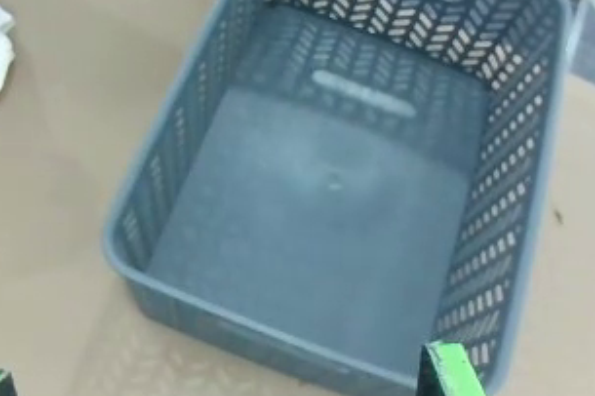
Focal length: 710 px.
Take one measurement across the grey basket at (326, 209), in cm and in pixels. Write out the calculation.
Real size ~ 22.1 cm
Edge pixels: (175, 81), (538, 220)
Apparent size = sqrt((538 - 175)**2 + (220 - 81)**2) = 389 px
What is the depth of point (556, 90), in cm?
41.5
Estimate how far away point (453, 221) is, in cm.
51.2
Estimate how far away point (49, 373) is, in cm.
44.3
